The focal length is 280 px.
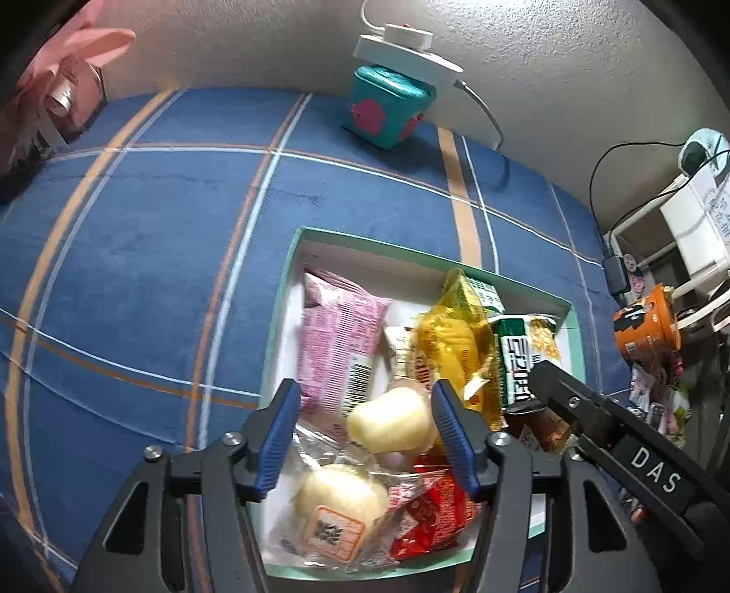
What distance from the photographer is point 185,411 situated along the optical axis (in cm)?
15.2

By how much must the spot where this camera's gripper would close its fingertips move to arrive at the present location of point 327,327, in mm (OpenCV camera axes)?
(-20, -26, 27)

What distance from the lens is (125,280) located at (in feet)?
0.536

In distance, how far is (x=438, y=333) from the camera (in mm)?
153

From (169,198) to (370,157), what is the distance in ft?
0.689

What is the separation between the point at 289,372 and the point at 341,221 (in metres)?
0.134

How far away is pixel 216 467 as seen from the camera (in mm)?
61

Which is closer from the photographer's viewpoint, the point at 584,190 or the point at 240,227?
the point at 240,227

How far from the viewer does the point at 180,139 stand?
0.717ft

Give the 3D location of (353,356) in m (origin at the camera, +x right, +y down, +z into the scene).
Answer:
(-0.006, 0.025, 0.157)

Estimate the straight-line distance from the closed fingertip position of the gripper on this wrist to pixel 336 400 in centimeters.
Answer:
2.4

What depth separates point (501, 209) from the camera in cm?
31.0

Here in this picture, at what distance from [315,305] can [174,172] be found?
0.689 feet

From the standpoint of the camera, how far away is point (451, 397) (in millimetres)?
99

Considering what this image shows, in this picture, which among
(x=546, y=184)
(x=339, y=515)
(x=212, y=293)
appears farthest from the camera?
(x=546, y=184)

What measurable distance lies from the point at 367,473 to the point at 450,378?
67 millimetres

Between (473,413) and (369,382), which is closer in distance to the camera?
(473,413)

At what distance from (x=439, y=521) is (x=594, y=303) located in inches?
15.14

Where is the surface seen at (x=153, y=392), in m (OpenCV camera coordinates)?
(-0.145, 0.055, 0.148)

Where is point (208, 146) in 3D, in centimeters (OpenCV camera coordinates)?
(-16.4, -17.5, 22.4)

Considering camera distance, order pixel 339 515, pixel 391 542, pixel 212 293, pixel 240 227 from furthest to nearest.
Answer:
pixel 240 227 → pixel 212 293 → pixel 391 542 → pixel 339 515

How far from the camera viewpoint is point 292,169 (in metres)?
0.239

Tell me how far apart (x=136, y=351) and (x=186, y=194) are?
14.4 centimetres

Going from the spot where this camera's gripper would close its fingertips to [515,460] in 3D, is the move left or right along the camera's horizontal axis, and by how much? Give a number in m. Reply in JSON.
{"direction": "right", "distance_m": 0.043}

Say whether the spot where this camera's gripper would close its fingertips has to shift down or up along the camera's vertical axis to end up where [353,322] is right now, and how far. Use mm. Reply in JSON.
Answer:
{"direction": "up", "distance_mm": 29}

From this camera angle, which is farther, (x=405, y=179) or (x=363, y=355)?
(x=405, y=179)

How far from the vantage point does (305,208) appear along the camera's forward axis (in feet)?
0.744
